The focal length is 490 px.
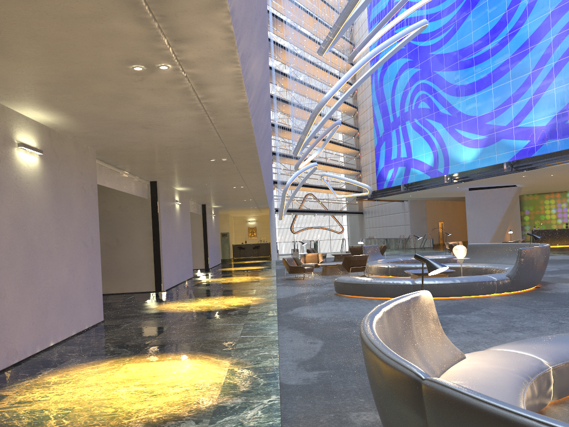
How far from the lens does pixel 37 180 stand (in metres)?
7.39

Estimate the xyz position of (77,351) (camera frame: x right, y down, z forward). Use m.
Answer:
(-3.00, 1.76, 7.14)

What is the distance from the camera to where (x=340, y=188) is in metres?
55.2

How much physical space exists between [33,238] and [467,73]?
29061 millimetres

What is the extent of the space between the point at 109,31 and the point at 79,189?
509 centimetres

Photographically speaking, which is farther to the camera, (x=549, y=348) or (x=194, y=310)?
(x=194, y=310)

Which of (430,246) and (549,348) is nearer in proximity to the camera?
(549,348)

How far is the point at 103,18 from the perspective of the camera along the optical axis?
13.8 ft

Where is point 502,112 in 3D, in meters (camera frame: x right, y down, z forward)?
(12.20, -6.63, 27.63)

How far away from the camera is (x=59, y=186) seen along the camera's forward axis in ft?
26.7

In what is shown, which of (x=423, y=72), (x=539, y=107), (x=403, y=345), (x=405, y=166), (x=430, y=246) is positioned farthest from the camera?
(x=430, y=246)

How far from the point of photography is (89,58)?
5.11m

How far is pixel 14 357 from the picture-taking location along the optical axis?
6.50m

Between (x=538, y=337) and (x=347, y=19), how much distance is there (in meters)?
14.9

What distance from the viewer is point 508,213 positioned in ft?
106

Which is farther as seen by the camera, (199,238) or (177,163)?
(199,238)

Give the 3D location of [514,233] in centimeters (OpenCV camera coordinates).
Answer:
(1783, 22, 3813)

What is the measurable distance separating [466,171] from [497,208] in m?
5.67

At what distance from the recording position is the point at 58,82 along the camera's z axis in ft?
18.9

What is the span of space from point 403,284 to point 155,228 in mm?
8109

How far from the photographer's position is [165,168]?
13.0 metres

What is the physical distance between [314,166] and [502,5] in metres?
14.4

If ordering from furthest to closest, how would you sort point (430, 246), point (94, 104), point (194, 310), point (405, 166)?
point (430, 246) → point (405, 166) → point (194, 310) → point (94, 104)
